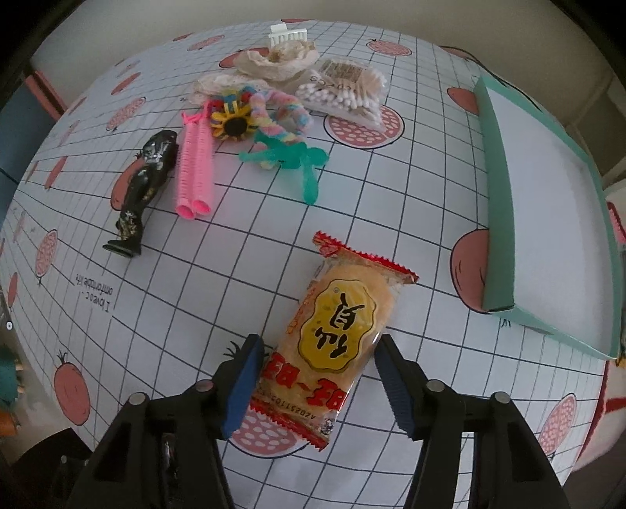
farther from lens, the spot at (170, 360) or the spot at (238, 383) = the spot at (170, 360)
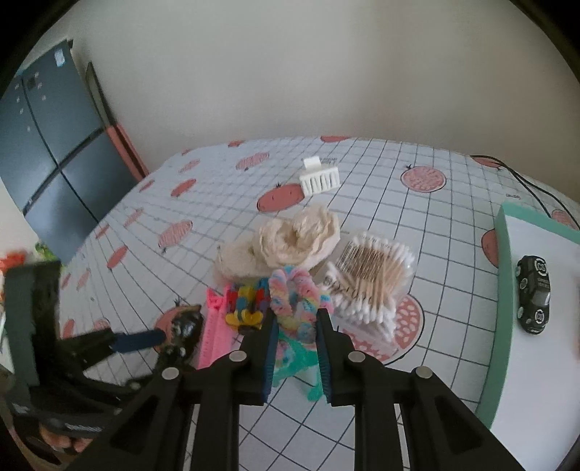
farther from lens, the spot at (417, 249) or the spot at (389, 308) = the spot at (417, 249)
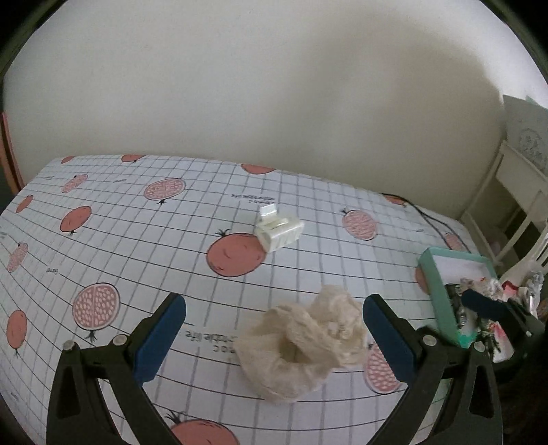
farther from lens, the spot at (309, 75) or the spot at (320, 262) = the spot at (309, 75)
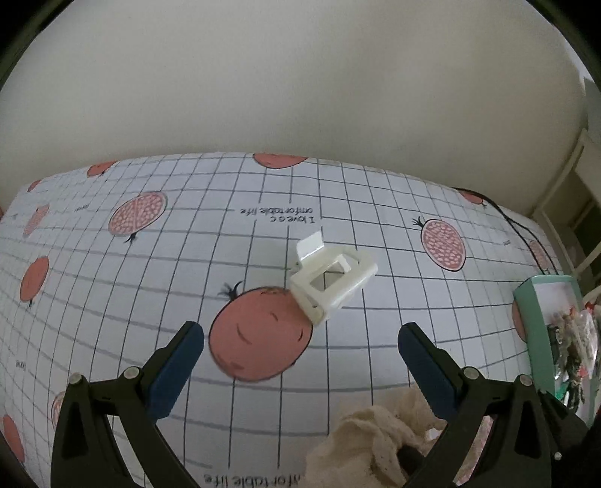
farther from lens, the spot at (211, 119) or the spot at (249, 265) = the spot at (211, 119)
